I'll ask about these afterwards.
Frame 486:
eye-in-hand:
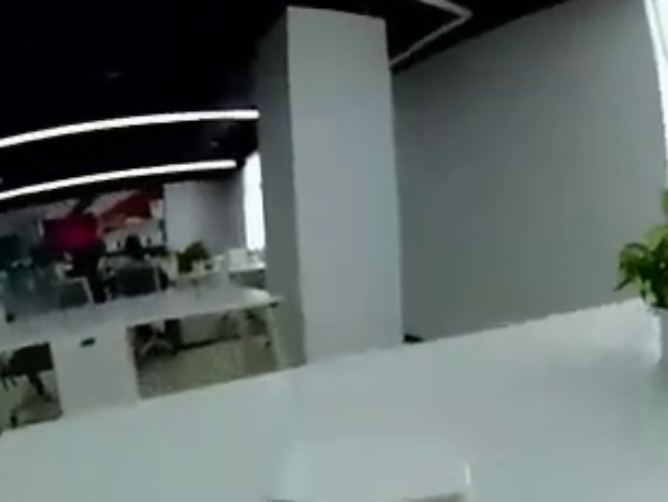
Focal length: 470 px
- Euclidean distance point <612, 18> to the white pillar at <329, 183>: 2.13 m
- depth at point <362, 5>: 3.10 m
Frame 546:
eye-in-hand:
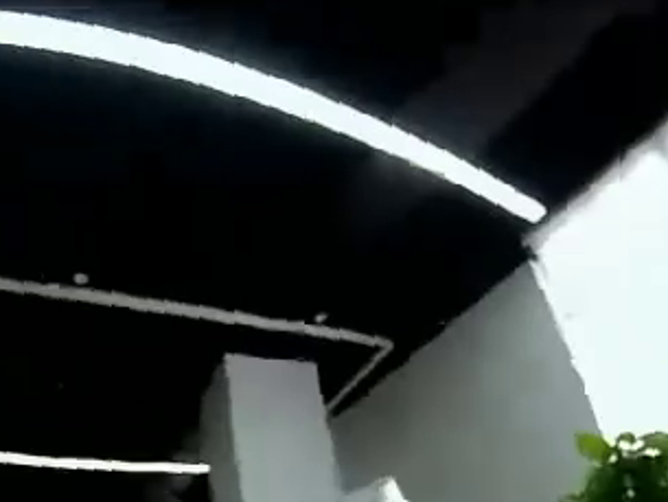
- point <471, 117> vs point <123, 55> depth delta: 0.87 m
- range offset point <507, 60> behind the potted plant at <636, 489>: 1.41 m
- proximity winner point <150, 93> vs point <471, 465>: point <150, 93>
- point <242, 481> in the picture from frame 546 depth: 2.74 m
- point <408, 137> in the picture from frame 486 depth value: 4.02 m
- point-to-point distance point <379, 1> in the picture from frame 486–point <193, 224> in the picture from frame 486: 3.08 m
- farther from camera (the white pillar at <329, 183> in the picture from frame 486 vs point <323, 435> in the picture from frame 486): the white pillar at <329, 183> in the picture from frame 486
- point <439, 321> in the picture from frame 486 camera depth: 3.80 m
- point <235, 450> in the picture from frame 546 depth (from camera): 2.87 m
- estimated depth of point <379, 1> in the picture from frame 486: 3.02 m
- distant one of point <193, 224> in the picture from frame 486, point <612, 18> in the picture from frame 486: point <193, 224> in the picture from frame 486
